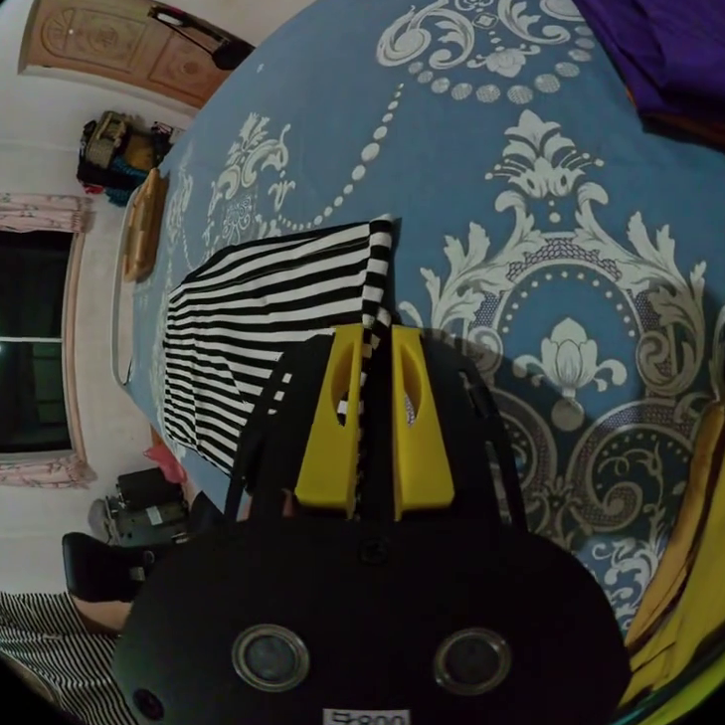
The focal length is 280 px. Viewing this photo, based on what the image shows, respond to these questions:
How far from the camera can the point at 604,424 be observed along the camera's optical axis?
0.13m

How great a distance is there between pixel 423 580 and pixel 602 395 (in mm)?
163

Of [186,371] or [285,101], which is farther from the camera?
[186,371]

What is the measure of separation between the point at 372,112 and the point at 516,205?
0.635ft

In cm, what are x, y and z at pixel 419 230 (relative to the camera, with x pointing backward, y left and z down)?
(-20.3, -4.5, -10.4)

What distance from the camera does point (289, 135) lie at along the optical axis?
30.8cm

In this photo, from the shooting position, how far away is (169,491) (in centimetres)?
283.6

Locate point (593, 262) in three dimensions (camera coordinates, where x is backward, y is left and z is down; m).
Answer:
(-0.129, -0.142, -0.059)

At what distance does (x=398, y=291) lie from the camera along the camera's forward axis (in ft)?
0.72

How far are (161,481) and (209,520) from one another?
3310 mm

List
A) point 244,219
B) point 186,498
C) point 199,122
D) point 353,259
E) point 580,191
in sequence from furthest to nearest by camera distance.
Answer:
point 186,498, point 199,122, point 244,219, point 353,259, point 580,191

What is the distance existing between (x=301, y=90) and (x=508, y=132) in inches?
13.51

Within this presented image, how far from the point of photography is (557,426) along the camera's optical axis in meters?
0.15

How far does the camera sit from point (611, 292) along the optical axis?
125mm

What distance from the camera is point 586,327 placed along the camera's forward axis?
0.451ft

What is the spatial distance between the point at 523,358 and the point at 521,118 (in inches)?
7.17

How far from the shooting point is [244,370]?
13.81 inches

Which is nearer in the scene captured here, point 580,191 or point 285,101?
point 580,191

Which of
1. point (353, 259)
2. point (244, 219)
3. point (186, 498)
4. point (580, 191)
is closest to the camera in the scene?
point (580, 191)

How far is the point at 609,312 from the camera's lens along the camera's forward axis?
0.13m

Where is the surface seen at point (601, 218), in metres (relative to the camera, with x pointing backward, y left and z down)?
(-0.122, -0.151, -0.087)

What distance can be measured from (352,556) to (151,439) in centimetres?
416.7

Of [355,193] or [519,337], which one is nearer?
[519,337]
